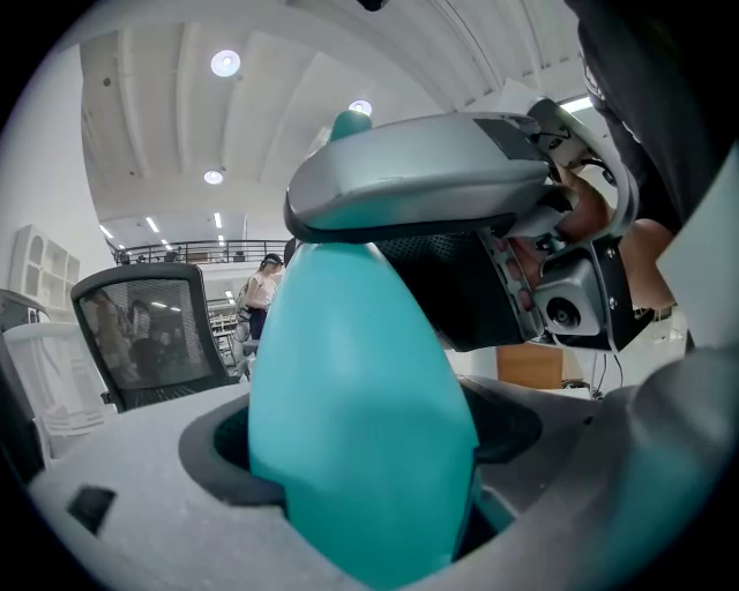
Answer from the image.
Is the point at 247,294 or the point at 408,244 the nearer one? the point at 408,244
how far away is the point at 289,201 from the point at 247,294
Round it. Spell it out. sixty-eight inches
how far away is the point at 289,201 from the camera in this shot
Round it. Spell it out. two inches
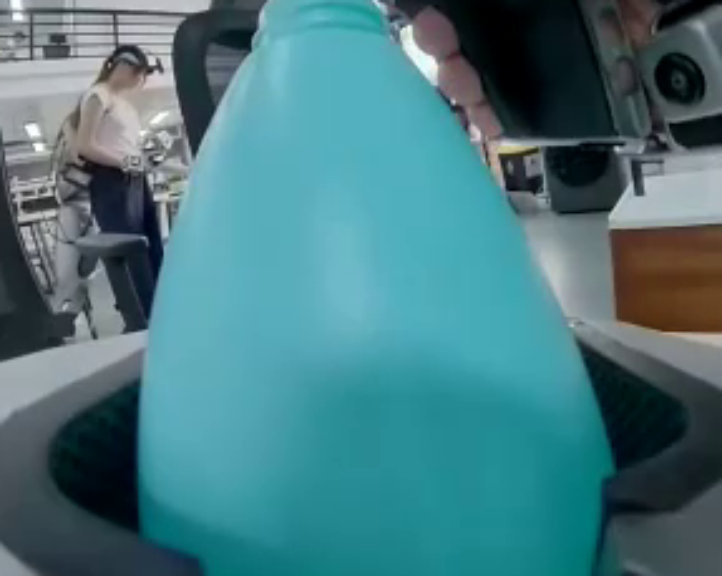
Is the point at 217,74 or the point at 76,204 the nearer one? the point at 217,74
how far away is the point at 66,154 from the point at 104,142
Round it. Spell it out. nine inches
how far away is the point at 66,154 from the camera in this shot
Round it. Spell it out. fifty-five inches
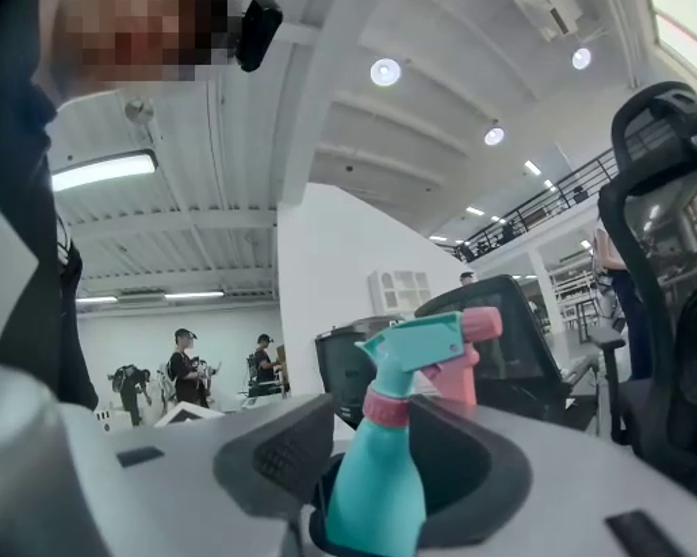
Is the pink collar near 383,411 or the point at 399,129 the nearer one? the pink collar near 383,411
how far away is the pink collar near 383,411 from the point at 441,202
Round it. Spell it out. two hundred forty-nine inches
how far away is the point at 255,149 from the camera in this shot
Round it. Spell it out. sixty-nine inches
